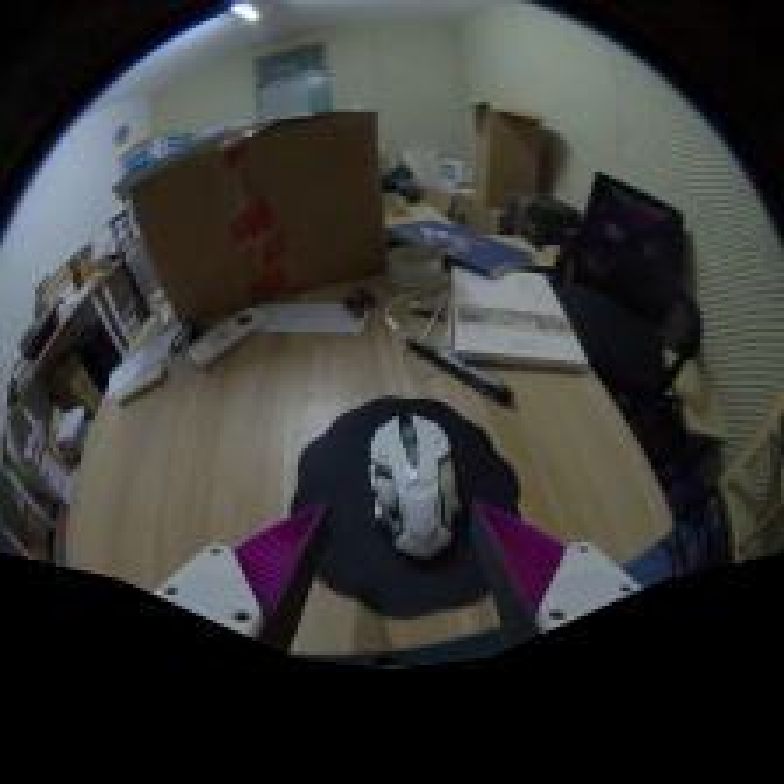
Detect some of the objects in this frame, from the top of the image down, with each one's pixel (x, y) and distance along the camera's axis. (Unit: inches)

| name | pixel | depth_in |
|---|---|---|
| cardboard box | [467, 211] | 80.6 |
| cardboard box | [257, 215] | 14.9 |
| blue book | [481, 253] | 20.3 |
| clear plastic container | [411, 267] | 17.6 |
| white book | [509, 316] | 15.4 |
| white paper sheet | [274, 316] | 18.1 |
| white remote control | [215, 344] | 15.8 |
| black pen | [446, 362] | 13.4 |
| white computer mouse | [411, 456] | 9.0 |
| black mouse pad | [358, 561] | 8.3 |

